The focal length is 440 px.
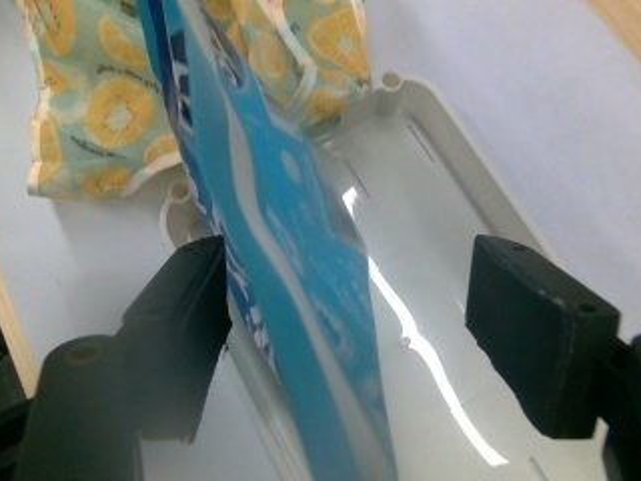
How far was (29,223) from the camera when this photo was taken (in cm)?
32.3

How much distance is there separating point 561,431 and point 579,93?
34.0 centimetres

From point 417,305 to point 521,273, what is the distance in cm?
22.2

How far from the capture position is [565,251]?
0.310m

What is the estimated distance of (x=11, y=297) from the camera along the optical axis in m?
0.311

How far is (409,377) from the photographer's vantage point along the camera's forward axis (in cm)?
28.8

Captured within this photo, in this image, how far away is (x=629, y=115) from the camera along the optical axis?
332mm

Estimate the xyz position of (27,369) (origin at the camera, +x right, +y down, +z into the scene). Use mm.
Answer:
(-207, 91, 301)

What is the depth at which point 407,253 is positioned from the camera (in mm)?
308

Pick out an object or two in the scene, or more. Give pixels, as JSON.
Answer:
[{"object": "blue pouch", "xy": [287, 231]}]

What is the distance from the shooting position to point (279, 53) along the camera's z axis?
0.255 metres

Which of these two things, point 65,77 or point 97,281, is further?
point 97,281

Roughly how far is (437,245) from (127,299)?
0.224 metres

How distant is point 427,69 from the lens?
0.345 metres

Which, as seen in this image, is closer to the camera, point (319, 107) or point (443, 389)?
point (319, 107)

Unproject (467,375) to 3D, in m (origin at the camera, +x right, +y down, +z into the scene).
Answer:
(0.097, 0.089, 0.288)

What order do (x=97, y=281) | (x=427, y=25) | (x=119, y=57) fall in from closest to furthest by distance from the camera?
(x=119, y=57) < (x=97, y=281) < (x=427, y=25)

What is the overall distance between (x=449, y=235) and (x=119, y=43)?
0.793ft
